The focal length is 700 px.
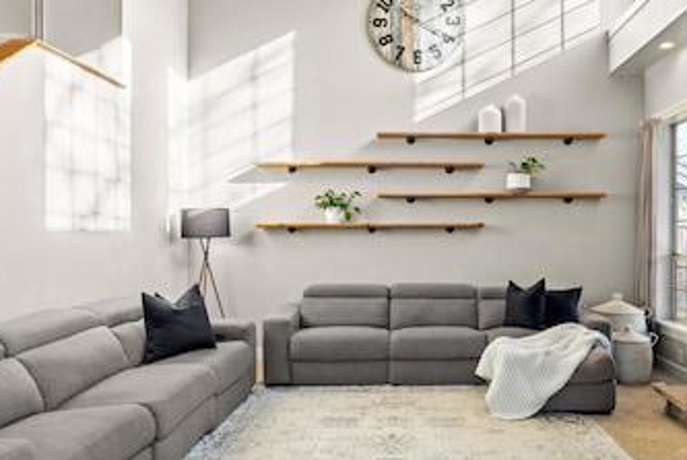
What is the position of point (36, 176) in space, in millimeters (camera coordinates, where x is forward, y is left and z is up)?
(4190, 1716, 300)

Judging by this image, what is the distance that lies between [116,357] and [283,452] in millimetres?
1087

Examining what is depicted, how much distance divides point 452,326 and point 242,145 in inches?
103

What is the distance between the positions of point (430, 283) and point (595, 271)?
5.21 ft

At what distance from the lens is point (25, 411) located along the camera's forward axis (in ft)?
10.3

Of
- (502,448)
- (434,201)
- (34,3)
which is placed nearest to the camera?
(502,448)

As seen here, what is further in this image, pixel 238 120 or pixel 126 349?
pixel 238 120

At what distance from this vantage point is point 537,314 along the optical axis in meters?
5.46

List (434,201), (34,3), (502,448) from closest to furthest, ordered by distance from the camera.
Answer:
(502,448) < (34,3) < (434,201)

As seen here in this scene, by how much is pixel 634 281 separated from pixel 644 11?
242cm

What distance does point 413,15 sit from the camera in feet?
21.4

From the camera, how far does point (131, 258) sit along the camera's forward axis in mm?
5478

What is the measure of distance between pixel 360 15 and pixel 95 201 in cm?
306

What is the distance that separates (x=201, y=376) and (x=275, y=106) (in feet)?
11.2

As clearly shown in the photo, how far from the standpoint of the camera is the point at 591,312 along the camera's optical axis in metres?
5.44

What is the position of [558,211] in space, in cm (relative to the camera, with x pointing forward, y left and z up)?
(638, -200, 17)

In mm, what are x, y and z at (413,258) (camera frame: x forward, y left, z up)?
(6521, -665, -270)

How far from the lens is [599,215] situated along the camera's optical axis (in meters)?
6.34

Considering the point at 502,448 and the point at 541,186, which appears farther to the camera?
the point at 541,186

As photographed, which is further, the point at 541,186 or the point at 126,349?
the point at 541,186

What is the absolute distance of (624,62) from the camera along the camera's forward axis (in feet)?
19.4

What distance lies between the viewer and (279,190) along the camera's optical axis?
6.65 metres

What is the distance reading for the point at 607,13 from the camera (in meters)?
6.37
